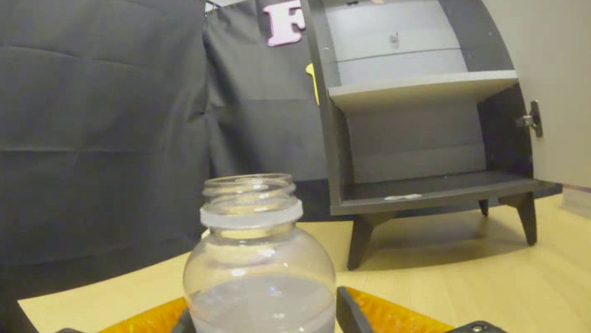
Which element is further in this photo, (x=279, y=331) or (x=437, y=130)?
(x=437, y=130)

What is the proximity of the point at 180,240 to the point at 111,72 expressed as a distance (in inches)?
33.53

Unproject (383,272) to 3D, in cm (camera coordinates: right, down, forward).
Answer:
(16.6, 22.2, 44.6)

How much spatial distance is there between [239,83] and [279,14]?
1.760 ft

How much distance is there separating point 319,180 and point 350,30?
0.643 m

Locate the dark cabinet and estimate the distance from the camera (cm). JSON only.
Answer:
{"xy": [342, 101], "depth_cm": 47.3}

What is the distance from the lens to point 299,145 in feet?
3.636

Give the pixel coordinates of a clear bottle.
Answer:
[262,307]

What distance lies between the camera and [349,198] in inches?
19.51

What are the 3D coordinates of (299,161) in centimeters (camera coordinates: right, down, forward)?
(1.6, -2.5, 109.9)

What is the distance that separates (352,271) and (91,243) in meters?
0.846

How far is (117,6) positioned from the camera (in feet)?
2.740

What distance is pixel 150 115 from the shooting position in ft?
3.252

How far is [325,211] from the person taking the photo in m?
1.048

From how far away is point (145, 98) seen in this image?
0.979 metres

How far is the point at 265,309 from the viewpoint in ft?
0.314

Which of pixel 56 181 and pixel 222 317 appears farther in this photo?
pixel 56 181

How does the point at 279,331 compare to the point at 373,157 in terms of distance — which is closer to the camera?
the point at 279,331

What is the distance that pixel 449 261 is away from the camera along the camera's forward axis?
0.423 metres
